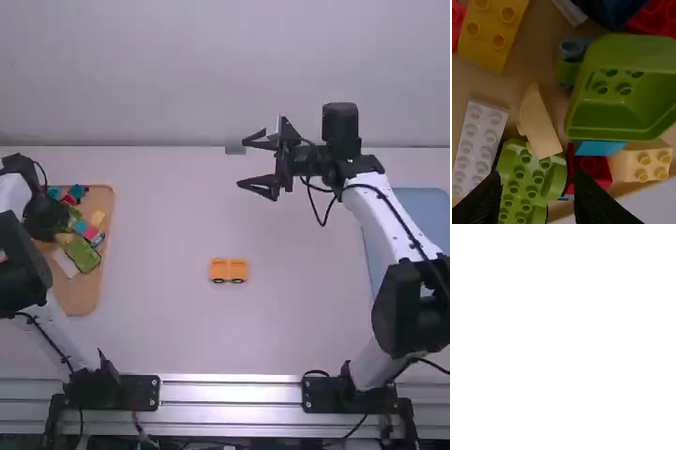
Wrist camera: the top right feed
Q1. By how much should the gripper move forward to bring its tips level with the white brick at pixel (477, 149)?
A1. 0.054 m from the fingertips.

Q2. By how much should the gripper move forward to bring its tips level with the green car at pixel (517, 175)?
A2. 0.040 m from the fingertips.

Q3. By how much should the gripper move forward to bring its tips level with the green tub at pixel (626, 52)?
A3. 0.017 m from the fingertips.

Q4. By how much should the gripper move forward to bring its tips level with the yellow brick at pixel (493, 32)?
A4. 0.052 m from the fingertips.

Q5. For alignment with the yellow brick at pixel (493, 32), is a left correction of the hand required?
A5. yes

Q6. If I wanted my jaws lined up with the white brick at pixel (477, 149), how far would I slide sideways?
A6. 0.050 m left or so.

